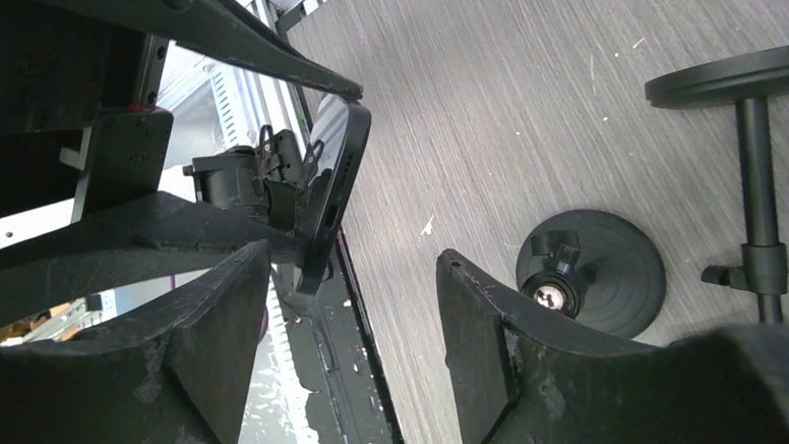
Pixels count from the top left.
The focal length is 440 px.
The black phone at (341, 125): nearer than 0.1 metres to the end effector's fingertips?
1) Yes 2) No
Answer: 1)
